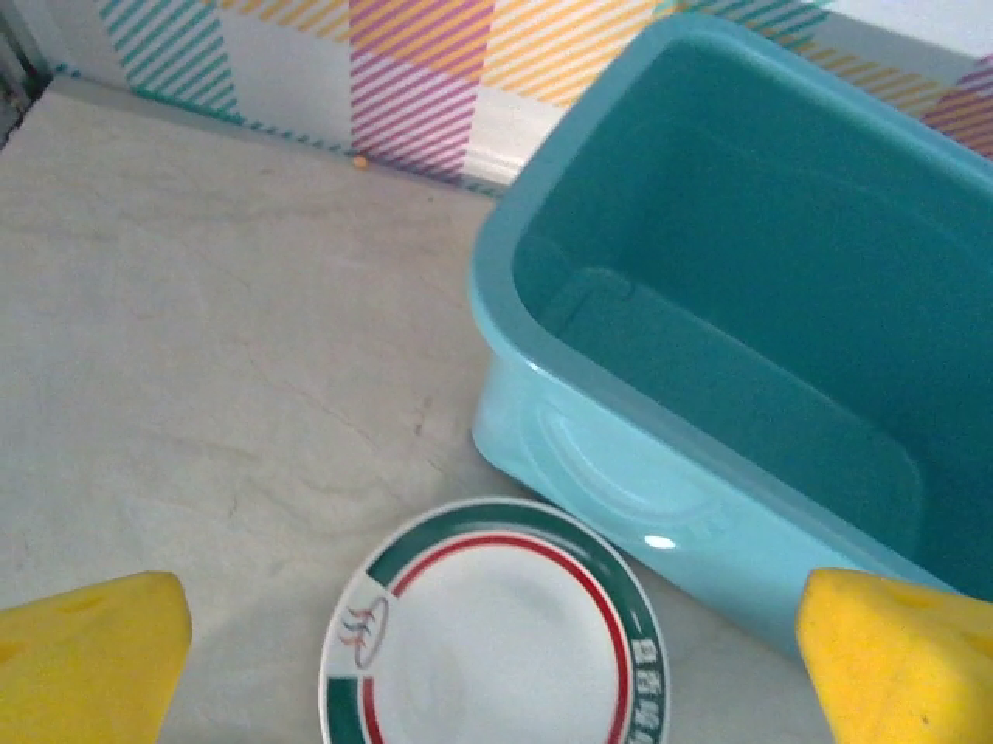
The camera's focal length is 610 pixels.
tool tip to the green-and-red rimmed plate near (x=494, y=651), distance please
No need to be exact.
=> About 10 in
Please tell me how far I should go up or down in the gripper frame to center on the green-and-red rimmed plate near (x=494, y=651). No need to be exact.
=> 8 in down
